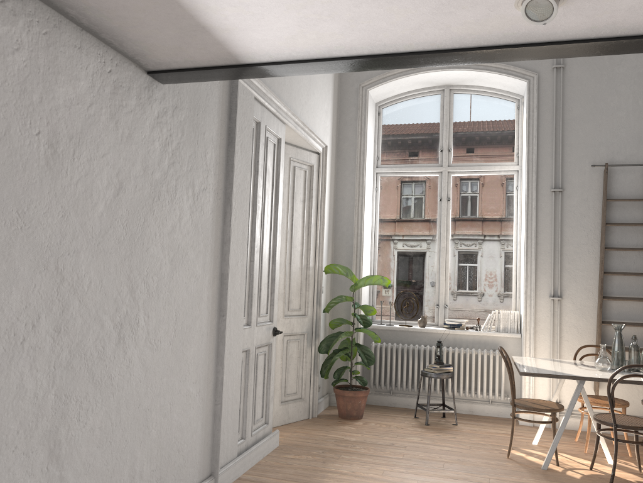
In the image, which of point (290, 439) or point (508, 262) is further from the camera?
point (508, 262)

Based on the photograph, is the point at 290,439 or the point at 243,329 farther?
the point at 290,439

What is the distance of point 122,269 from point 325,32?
57.1 inches

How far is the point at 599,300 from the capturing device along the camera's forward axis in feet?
18.9

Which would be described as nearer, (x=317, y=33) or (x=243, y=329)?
(x=317, y=33)

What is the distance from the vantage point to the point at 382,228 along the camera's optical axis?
23.0ft

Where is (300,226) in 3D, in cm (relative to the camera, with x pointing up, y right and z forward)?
(21, -22, 579)

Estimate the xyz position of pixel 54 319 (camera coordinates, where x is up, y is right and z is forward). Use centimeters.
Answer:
(-30, -109, 226)

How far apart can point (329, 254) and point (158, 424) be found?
371 cm

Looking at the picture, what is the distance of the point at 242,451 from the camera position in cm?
419

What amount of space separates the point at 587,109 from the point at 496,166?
3.74ft

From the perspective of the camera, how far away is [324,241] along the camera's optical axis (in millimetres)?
6246

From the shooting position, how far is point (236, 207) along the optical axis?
13.0ft

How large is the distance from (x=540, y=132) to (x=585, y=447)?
3249 millimetres

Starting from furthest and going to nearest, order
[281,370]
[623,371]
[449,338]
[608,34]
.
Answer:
[449,338] > [281,370] > [623,371] > [608,34]

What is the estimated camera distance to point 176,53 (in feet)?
8.56

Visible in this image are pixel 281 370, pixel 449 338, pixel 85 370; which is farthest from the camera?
pixel 449 338

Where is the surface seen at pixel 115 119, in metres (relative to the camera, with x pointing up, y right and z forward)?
(0.60, -0.97, 2.62)

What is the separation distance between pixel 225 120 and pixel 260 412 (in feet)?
7.80

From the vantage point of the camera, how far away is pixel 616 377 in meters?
4.34

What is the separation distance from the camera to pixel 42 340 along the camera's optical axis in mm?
2203

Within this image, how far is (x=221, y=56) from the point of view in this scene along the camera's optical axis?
8.61 ft

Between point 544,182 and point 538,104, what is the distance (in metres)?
0.87
